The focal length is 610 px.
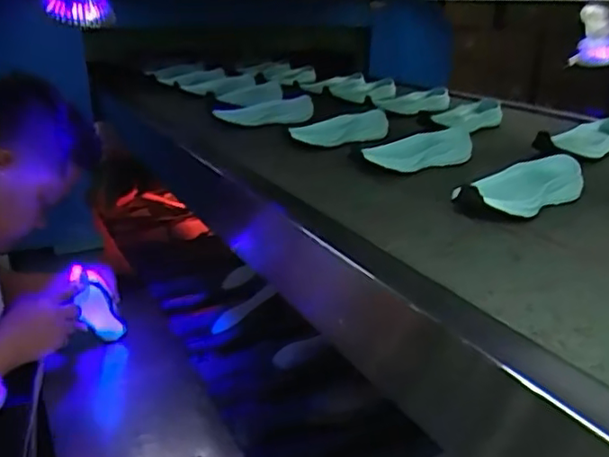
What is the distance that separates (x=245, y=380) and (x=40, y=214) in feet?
1.53

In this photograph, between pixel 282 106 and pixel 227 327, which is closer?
pixel 282 106

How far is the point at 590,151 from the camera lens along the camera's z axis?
88.1 cm

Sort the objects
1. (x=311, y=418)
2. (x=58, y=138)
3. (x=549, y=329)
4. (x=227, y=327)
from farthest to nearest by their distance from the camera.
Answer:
(x=227, y=327) → (x=311, y=418) → (x=58, y=138) → (x=549, y=329)

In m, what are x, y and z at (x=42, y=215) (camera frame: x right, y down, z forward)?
(-0.409, -0.020, 0.967)

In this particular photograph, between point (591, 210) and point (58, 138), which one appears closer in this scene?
point (591, 210)

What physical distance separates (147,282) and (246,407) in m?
0.60

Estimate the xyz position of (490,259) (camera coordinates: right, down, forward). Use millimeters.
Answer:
(162, 27, 523)

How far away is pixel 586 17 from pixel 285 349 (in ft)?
3.06

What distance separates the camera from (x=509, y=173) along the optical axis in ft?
2.26

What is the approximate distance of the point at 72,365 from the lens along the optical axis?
1.06 metres

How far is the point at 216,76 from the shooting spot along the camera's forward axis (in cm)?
150.6

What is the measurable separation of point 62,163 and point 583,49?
1092mm

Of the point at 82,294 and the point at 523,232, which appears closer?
the point at 523,232

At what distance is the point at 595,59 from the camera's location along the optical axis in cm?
132.0

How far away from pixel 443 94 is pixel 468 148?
0.46m

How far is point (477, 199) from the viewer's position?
60.8 cm

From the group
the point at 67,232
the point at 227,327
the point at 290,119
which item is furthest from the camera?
the point at 67,232

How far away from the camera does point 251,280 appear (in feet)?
4.74

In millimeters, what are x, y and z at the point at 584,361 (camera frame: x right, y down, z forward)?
(176, 84, 377)

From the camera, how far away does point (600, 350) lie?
0.39 meters

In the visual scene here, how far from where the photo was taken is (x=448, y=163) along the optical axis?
0.81 m

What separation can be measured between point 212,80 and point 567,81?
0.84 metres
